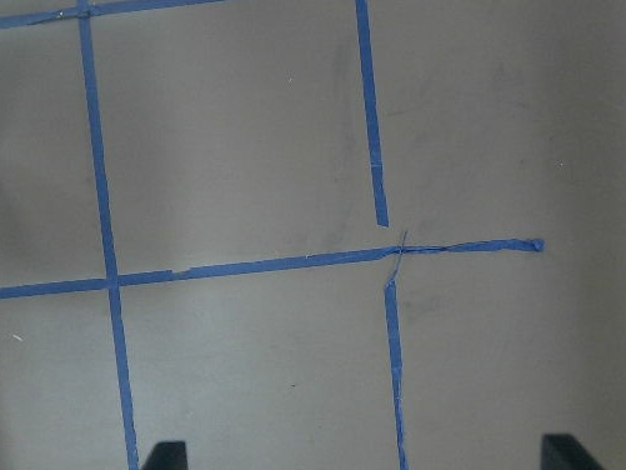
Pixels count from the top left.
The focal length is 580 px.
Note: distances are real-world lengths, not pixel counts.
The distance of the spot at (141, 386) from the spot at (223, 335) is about 88 millimetres.
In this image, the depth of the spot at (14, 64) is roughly 516 millimetres.
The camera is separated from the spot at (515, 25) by 496 millimetres.
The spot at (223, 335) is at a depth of 516 millimetres.
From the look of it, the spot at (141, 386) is 521 millimetres from the camera.
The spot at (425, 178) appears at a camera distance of 504 millimetres.
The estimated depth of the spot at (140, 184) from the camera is 515 millimetres.
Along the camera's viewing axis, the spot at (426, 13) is 499 millimetres out.
